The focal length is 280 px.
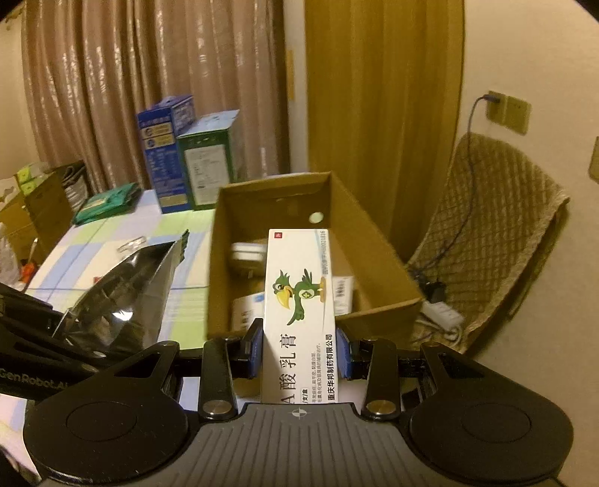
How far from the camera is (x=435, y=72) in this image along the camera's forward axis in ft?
1.986

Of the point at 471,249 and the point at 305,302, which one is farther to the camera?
the point at 471,249

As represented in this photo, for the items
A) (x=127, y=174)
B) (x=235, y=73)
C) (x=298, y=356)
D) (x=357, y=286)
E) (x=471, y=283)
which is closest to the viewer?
(x=298, y=356)

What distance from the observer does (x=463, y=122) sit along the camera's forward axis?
2.217ft

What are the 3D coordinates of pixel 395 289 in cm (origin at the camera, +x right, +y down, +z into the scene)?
(10.8, 3.4, 29.7)

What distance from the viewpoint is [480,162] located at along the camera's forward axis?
1.910 ft

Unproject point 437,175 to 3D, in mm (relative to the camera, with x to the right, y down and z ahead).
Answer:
(462, -274, 819)

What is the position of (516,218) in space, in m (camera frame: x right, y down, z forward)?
(0.477, -0.087, 0.471)

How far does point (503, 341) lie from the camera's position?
0.599m

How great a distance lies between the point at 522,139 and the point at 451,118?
0.932ft

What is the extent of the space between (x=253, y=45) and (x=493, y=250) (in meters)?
1.348

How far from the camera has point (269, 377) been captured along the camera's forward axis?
11.4 cm

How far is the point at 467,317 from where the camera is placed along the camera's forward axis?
0.639m

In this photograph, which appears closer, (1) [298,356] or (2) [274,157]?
(1) [298,356]

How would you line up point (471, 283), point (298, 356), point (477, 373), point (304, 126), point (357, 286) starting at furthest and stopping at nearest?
point (304, 126) > point (471, 283) > point (357, 286) > point (298, 356) > point (477, 373)

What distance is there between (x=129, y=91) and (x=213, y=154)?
1.179 m

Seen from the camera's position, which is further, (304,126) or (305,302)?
(304,126)

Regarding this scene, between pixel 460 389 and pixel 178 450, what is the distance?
67 mm

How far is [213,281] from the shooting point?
0.296 meters

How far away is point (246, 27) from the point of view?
3.297ft

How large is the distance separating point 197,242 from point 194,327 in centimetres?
21.8

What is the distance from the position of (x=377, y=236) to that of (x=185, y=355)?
0.943 feet

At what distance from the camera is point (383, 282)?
0.329 m
